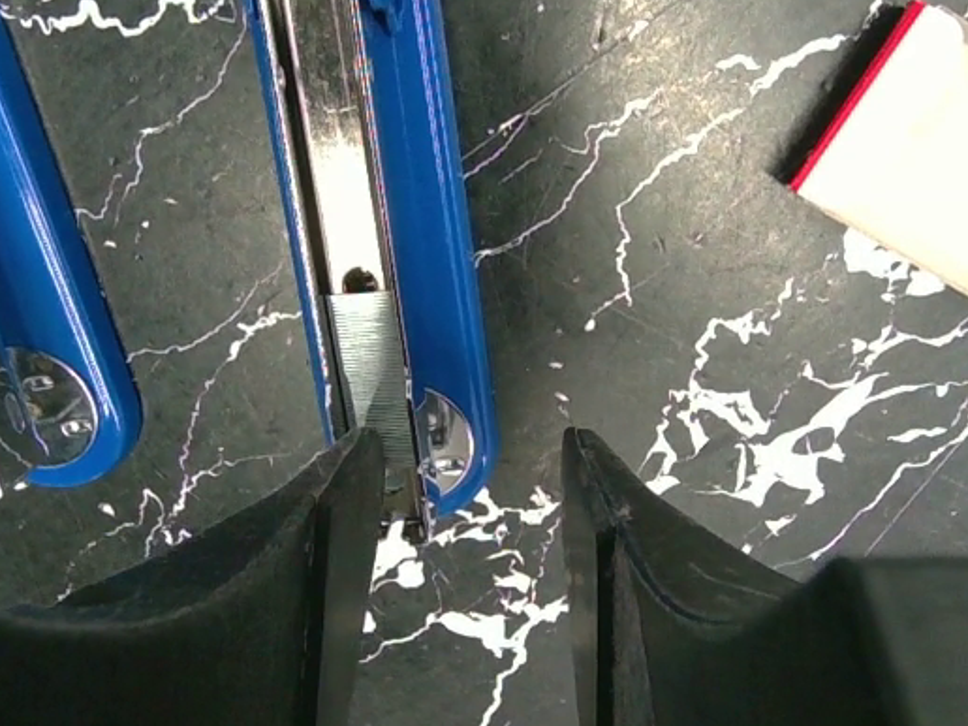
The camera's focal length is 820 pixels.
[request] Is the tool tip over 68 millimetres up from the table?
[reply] no
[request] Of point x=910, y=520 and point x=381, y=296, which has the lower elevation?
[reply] point x=910, y=520
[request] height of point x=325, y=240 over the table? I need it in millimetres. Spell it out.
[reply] twenty-eight millimetres
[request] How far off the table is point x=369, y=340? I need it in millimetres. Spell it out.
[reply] twenty-eight millimetres
